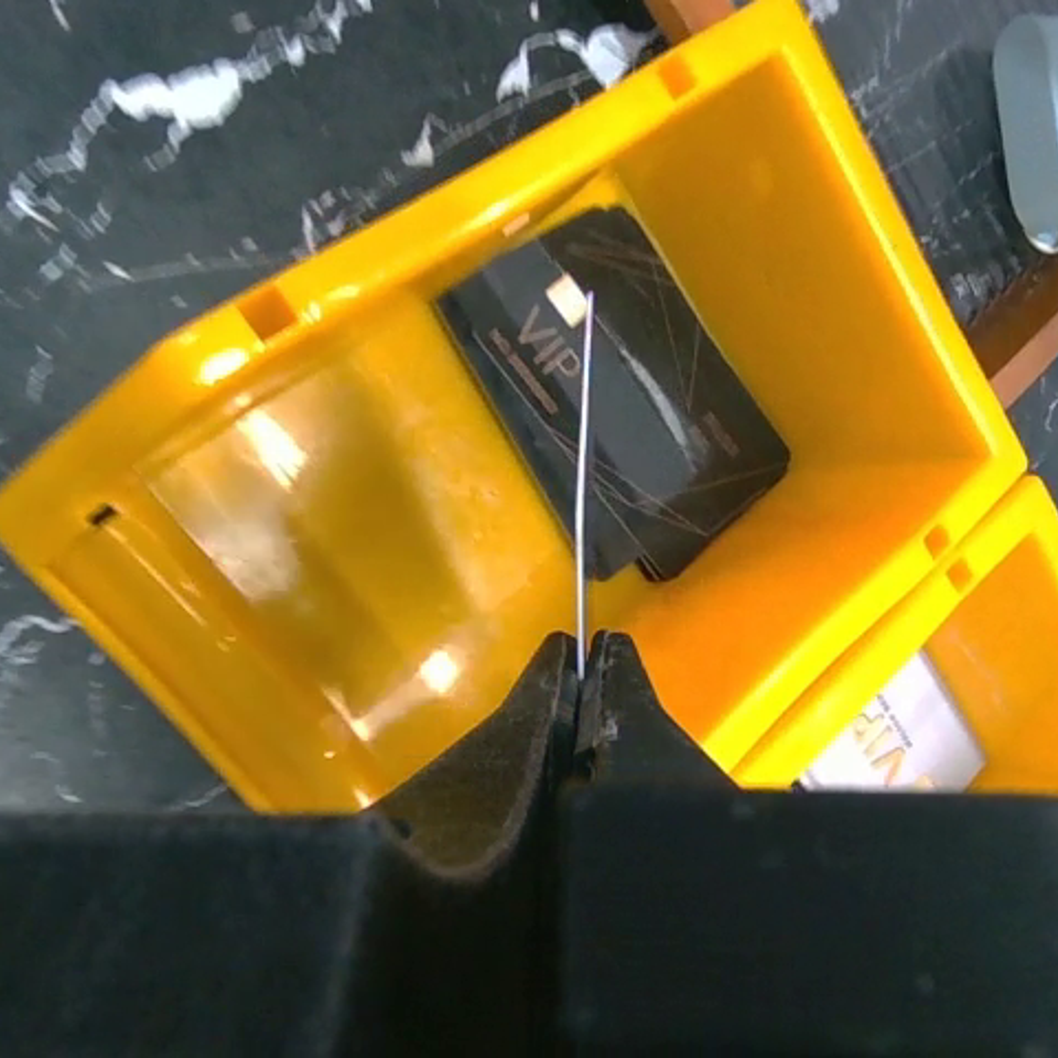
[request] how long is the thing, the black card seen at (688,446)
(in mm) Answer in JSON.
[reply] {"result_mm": 92}
